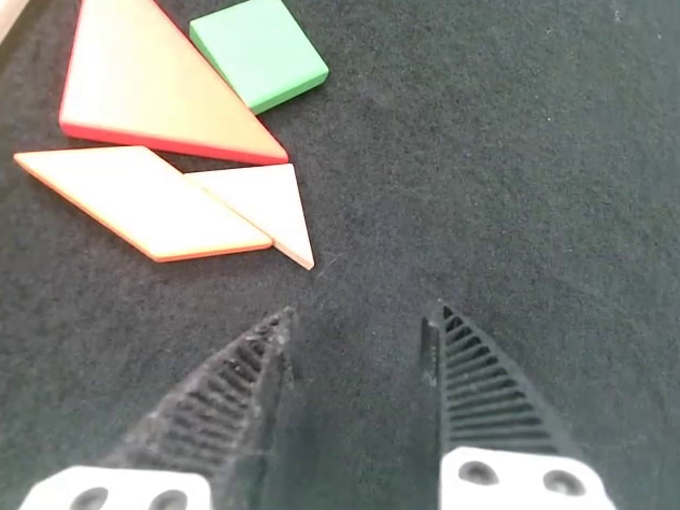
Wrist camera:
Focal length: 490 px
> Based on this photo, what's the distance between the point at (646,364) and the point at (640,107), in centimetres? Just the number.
11
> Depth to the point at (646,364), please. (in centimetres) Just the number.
19
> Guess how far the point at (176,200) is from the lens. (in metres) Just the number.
0.14
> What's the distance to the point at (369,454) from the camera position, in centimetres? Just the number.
15
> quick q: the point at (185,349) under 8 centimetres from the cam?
no
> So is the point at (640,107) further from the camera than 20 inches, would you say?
no
